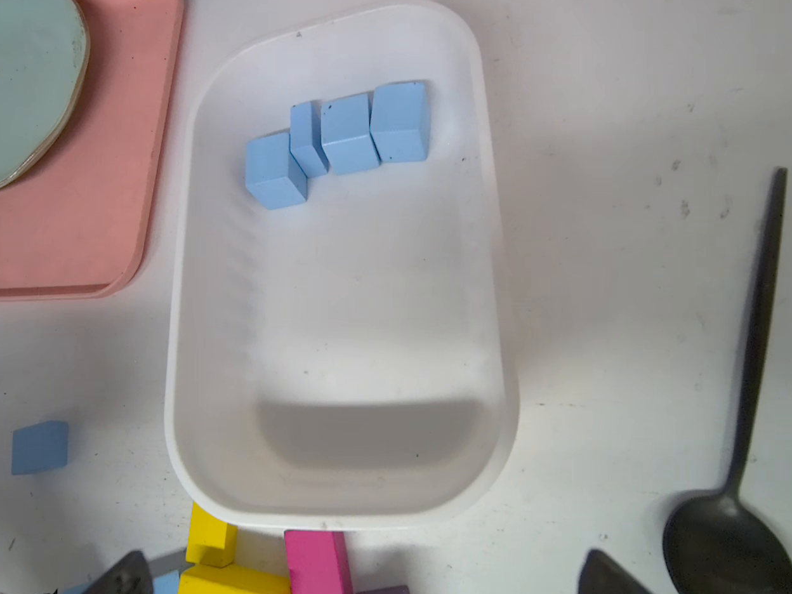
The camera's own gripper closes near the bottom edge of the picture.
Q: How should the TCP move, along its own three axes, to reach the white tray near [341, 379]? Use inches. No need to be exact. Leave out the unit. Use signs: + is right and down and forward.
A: -1, 2, 6
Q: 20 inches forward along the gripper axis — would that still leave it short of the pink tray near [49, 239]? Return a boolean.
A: False
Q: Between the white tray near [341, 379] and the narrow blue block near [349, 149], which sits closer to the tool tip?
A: white tray
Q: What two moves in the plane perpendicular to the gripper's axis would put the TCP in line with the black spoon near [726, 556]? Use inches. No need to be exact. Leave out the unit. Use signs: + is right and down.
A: 6, 3
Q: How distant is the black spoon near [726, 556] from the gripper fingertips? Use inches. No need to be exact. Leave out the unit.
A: 7
